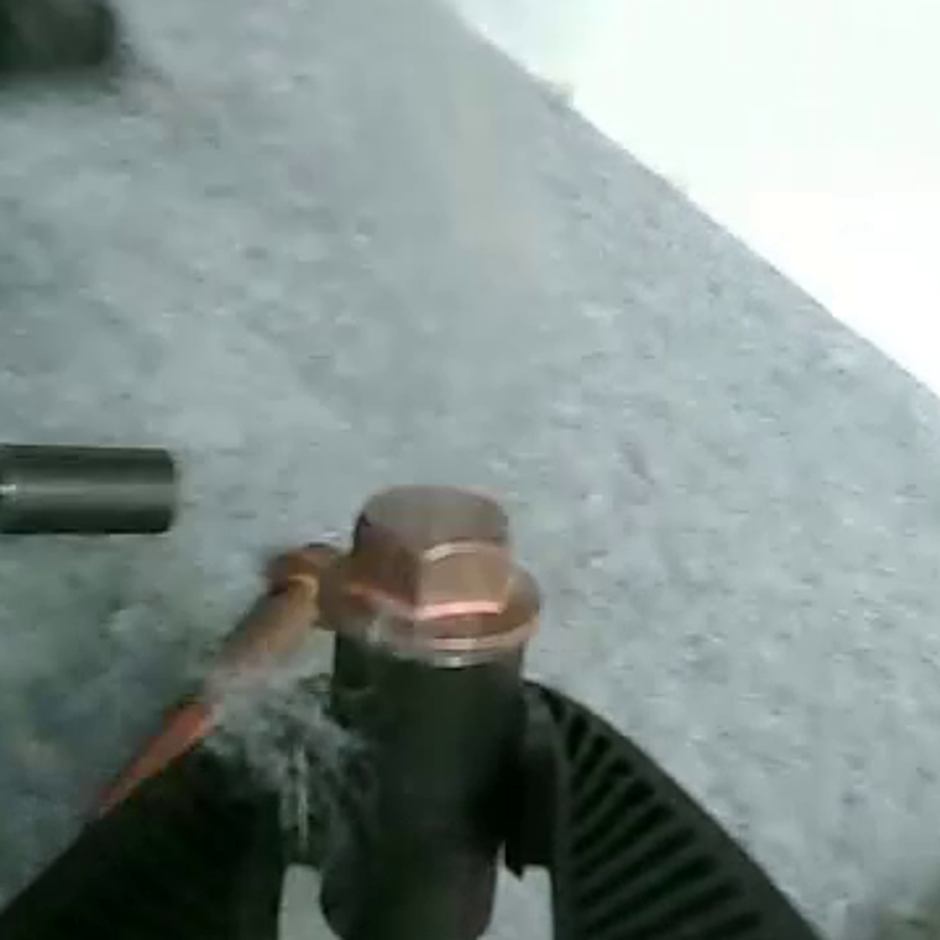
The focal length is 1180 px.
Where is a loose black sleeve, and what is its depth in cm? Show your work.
Location: (85, 493)
Opposite edges: (83, 446), (83, 535)
Size in pixels = 535 − 446 = 89 px
Real size ≈ 1.7 cm
Distance from the camera = focal length × real size / size in pixels = 1180 × 1.7 / 89 = 22.5 cm
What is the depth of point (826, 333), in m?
0.433
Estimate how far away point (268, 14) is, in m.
0.411
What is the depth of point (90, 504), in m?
0.226
